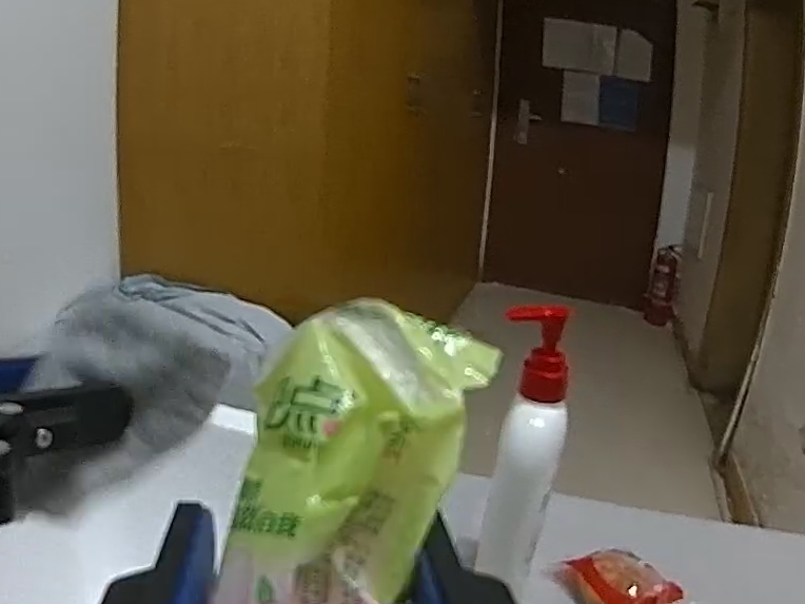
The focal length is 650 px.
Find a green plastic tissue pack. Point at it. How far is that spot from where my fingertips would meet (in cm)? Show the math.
Where the fingertips would meet: at (311, 533), depth ≈ 12.9 cm
Green plastic tissue pack: at (356, 450), depth ≈ 9.6 cm
Ahead = object depth - fingertip depth = 9.6 - 12.9 = -3.3 cm
Right of the fingertips ≈ 0.6 cm
Down from the fingertips ≈ -2.2 cm
Total distance = √(ahead² + right² + down²) = √((-3.3)² + 0.6² + (-2.2)²) = 4.0 cm
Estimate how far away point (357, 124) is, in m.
1.551
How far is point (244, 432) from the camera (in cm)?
28.1
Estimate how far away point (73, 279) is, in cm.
155.8
